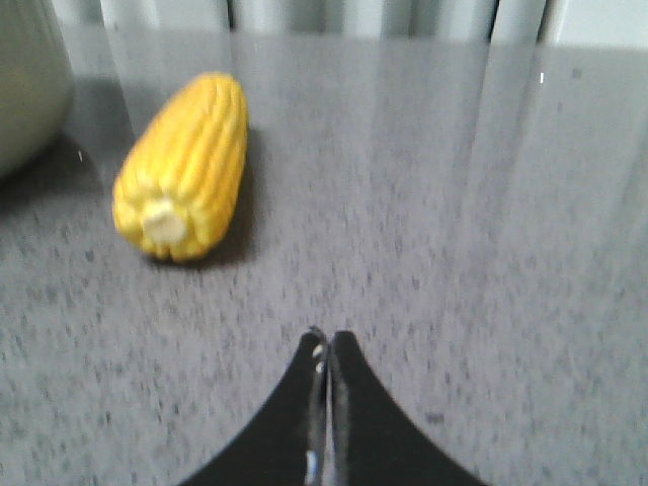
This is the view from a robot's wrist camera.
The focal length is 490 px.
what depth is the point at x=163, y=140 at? The camera's distance to the point at x=163, y=140 comes out to 22.7cm.
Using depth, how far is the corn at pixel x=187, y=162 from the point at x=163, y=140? The distance of the corn at pixel x=187, y=162 from the point at x=163, y=140 is about 2.2cm.
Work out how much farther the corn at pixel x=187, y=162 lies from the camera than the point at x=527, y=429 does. Depth-wise, the corn at pixel x=187, y=162 exceeds the point at x=527, y=429 by 5.3cm.
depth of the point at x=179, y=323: Measured from the camera, the point at x=179, y=323 is 19.7cm away.
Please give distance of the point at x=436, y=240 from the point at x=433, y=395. A straight line from the point at x=436, y=240 to the point at x=433, y=395 would be 9.5cm long.
